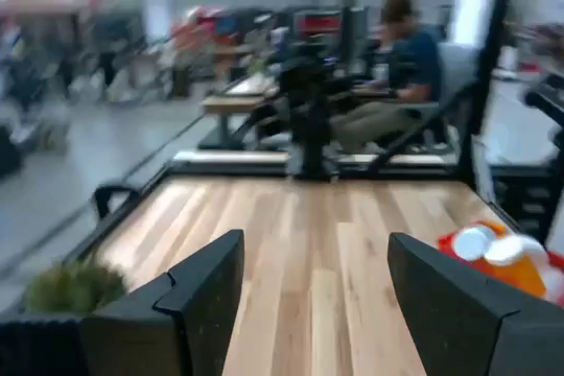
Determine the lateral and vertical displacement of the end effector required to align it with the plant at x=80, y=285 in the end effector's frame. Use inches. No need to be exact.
Aligning the claw with the plant at x=80, y=285 in the gripper's own frame takes 9 inches left and 6 inches down.

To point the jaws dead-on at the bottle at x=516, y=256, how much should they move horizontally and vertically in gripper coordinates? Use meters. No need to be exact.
Move the gripper 0.25 meters right and 0.15 meters down.

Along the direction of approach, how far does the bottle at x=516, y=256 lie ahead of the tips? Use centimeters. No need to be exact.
Roughly 24 centimeters.

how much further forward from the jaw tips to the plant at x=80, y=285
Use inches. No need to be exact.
Roughly 7 inches ahead of the tips.

